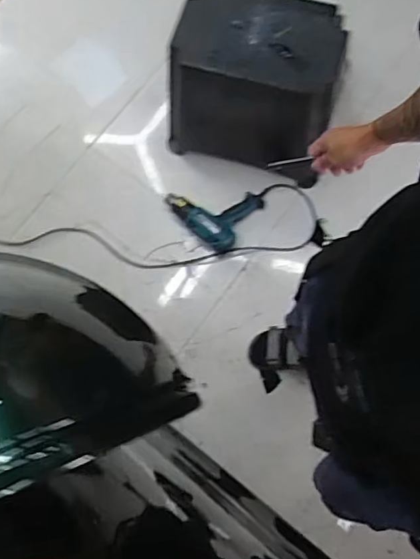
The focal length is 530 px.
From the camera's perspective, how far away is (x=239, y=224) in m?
1.470

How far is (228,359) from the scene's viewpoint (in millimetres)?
1419

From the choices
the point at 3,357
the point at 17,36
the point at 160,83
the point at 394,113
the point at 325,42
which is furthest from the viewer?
the point at 17,36

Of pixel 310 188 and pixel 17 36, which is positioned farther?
pixel 17 36

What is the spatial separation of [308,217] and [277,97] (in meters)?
0.385

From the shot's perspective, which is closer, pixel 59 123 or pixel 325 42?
pixel 325 42

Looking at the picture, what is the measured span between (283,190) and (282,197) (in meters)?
0.021

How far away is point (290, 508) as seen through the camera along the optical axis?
1.293 m

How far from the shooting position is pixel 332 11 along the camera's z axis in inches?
46.77

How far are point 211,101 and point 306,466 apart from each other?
3.030ft

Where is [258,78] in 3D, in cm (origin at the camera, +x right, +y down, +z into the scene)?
(11.0, -45.4, 117.5)

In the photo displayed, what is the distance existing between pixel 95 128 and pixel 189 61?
0.526 m

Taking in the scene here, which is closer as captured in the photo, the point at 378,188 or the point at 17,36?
the point at 378,188

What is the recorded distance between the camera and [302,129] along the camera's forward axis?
4.177 feet

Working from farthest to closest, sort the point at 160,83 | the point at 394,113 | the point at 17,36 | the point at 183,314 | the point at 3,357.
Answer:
the point at 17,36 > the point at 160,83 > the point at 183,314 > the point at 394,113 > the point at 3,357

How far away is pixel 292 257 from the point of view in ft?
4.824

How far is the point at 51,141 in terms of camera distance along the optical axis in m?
1.559

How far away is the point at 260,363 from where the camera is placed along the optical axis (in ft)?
4.622

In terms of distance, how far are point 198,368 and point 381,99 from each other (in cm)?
95.3

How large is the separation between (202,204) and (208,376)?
0.480 metres

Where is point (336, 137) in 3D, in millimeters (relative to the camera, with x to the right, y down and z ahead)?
(174, -196, 724)

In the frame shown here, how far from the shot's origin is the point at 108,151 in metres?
1.516

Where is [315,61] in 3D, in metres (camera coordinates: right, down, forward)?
(0.235, -0.485, 1.163)
